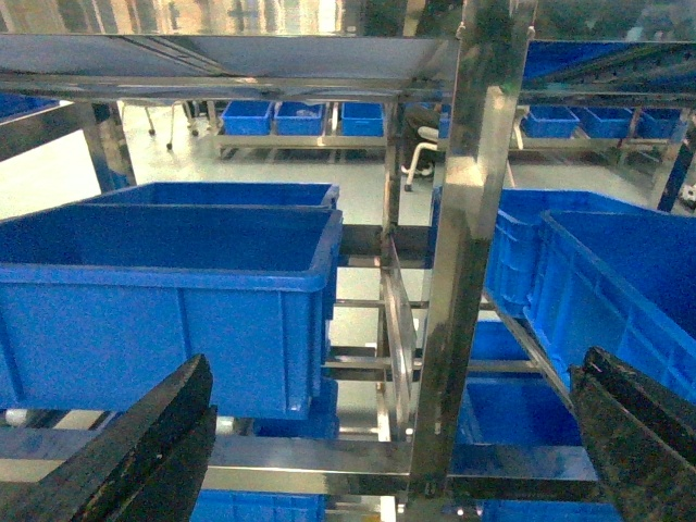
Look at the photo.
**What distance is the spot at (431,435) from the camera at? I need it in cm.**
39.0 centimeters.

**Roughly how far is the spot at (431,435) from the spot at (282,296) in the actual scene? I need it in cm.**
18.5 centimeters.

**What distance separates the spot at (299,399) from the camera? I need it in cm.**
46.3 centimeters.

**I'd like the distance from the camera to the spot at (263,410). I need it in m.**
0.467 meters.

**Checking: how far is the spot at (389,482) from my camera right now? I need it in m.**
0.427 meters.

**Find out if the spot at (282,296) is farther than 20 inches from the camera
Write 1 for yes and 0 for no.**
0

